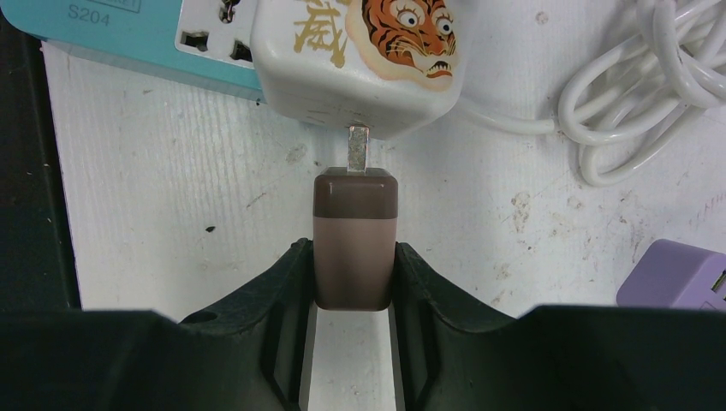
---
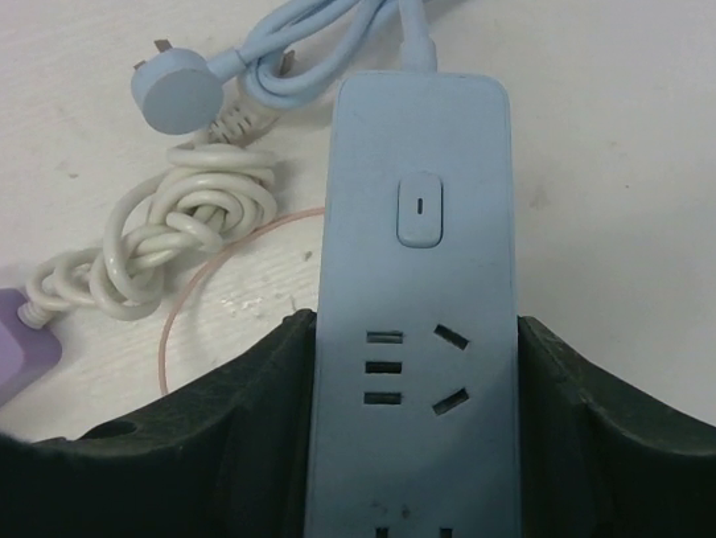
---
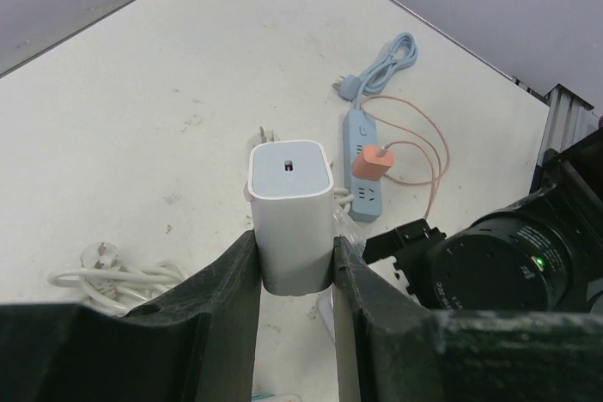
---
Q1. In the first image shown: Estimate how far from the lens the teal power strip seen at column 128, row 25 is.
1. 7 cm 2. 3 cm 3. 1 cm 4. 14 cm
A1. 4.

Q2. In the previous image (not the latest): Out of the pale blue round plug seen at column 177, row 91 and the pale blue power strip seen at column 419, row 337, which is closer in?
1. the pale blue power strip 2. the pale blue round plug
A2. 1.

